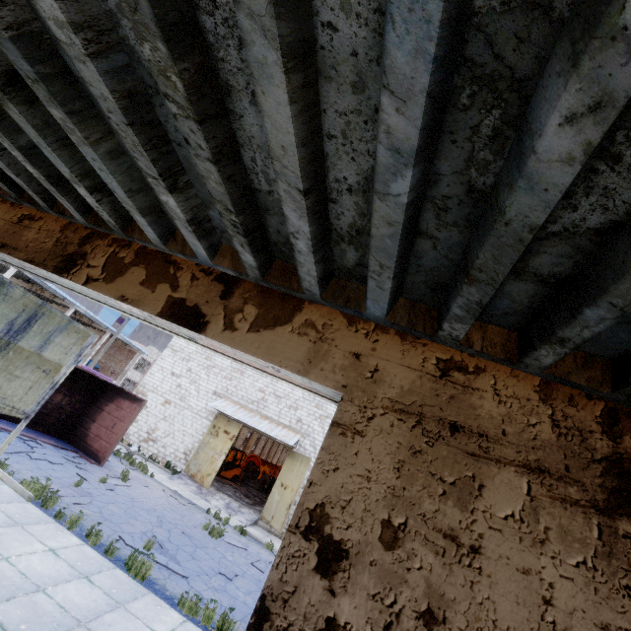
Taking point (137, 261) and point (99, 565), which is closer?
point (137, 261)

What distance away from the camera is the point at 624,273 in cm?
125

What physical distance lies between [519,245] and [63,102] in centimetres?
259

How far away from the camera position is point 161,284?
2826 mm

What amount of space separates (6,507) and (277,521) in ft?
40.6

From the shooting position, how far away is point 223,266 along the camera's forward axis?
108 inches

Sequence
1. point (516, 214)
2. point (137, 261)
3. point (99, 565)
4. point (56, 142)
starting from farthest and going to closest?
point (99, 565)
point (137, 261)
point (56, 142)
point (516, 214)

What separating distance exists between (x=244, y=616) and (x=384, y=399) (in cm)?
903

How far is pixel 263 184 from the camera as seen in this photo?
193 cm

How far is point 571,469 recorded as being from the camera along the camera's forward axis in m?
1.83

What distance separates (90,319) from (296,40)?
48.6 m

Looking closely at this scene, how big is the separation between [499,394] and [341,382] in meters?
1.03

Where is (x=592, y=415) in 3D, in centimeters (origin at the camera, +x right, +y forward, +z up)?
(171, 196, -62)

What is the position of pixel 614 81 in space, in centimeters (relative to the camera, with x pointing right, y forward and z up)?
(78, 82, 61)

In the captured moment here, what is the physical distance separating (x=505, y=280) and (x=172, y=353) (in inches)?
997

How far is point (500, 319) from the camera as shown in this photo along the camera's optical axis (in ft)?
6.69

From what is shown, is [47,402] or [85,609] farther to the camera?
[47,402]

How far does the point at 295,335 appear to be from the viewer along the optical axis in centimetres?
244

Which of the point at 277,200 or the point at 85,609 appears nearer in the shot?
the point at 277,200

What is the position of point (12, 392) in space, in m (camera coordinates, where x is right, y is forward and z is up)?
(-5.00, 5.20, -1.28)

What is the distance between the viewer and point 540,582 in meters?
1.60

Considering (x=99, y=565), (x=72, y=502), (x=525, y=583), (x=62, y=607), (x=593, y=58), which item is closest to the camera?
(x=593, y=58)

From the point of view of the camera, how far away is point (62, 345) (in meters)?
5.70
